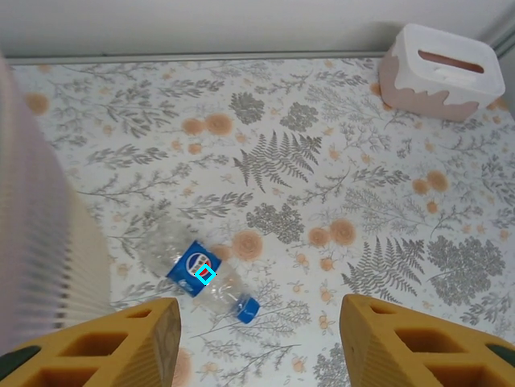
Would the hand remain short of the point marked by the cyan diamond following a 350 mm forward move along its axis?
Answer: No
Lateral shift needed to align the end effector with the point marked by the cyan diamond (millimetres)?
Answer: Left by 59 mm
